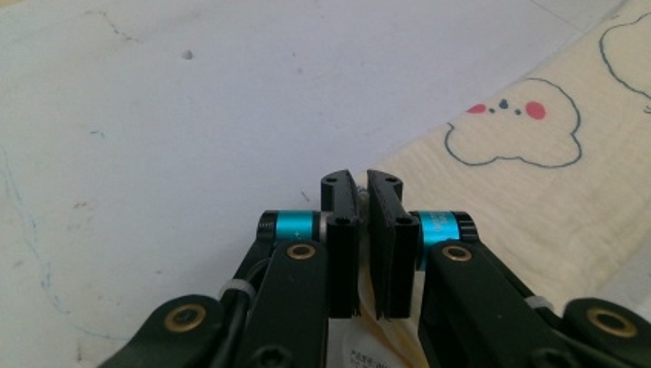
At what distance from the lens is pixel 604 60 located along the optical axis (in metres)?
0.18

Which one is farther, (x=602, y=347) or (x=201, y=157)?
(x=201, y=157)

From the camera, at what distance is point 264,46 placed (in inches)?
6.95

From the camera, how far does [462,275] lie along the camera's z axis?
64 millimetres

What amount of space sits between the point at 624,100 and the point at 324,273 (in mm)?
190

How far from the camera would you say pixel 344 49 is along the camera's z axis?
0.18m

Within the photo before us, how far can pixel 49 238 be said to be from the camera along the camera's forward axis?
0.12 meters

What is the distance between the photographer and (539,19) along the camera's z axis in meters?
0.20

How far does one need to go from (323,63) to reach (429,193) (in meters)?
0.09

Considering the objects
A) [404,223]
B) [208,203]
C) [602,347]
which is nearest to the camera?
[602,347]

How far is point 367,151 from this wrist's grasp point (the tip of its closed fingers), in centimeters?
4.0

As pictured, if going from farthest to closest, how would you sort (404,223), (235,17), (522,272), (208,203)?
(235,17), (208,203), (522,272), (404,223)

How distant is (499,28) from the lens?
192 mm

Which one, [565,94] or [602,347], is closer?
[602,347]

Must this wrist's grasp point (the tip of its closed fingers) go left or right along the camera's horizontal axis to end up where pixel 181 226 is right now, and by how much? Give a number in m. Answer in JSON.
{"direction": "left", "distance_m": 0.064}

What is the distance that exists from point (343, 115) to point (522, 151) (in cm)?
8.0

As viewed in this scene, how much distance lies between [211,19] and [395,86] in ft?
0.36

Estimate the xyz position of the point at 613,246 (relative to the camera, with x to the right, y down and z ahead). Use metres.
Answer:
(0.112, 0.024, 0.129)

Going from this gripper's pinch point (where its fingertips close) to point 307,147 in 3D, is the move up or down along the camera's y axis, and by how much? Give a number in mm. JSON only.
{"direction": "up", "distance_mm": 23}

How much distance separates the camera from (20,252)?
119mm

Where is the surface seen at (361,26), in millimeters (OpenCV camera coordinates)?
(20, -89, 188)

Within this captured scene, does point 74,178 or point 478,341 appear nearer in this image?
point 478,341

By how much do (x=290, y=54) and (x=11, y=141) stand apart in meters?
0.13

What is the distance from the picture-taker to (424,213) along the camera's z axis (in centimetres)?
8.4

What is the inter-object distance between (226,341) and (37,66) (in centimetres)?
18.7

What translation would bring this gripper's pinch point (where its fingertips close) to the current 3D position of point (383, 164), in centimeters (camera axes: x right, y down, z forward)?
(1.4, -1.5, 2.4)

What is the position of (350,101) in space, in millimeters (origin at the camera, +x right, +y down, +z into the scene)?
(12, -39, 160)
